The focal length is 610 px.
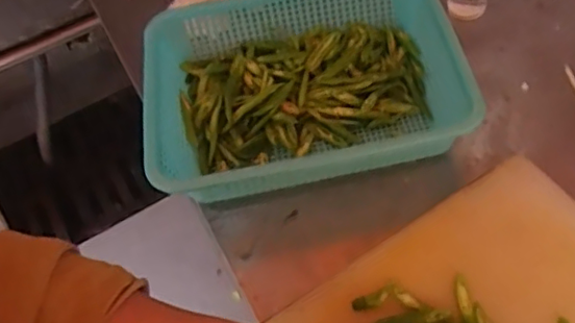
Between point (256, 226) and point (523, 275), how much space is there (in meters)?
0.250

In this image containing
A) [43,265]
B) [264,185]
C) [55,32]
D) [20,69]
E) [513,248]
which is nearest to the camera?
[43,265]

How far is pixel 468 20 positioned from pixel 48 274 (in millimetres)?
578

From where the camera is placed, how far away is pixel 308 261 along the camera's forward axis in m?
0.609

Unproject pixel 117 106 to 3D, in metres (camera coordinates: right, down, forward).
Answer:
(-0.484, -0.158, 1.800)

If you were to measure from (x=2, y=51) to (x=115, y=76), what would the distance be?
25.25 inches

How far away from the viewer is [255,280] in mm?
591

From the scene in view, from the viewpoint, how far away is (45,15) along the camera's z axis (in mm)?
1069

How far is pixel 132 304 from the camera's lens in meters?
0.335

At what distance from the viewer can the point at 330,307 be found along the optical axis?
0.531 metres

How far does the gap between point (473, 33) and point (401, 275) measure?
33.7 centimetres

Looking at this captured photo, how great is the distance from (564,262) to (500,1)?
362 mm

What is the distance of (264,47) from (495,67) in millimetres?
267

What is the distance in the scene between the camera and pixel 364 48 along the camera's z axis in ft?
2.292

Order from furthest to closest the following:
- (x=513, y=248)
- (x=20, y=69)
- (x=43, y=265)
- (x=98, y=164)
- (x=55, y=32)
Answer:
(x=20, y=69)
(x=98, y=164)
(x=55, y=32)
(x=513, y=248)
(x=43, y=265)

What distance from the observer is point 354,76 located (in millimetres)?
675

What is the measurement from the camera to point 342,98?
65.8 centimetres

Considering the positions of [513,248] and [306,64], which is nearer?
[513,248]

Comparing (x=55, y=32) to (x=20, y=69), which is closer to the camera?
(x=55, y=32)

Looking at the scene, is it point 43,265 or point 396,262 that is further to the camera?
point 396,262

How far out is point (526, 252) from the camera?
0.526 m

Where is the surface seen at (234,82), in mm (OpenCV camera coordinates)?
(-57, -87, 680)

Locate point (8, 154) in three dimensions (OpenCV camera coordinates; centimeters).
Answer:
(-73.0, -2.1, 169.5)
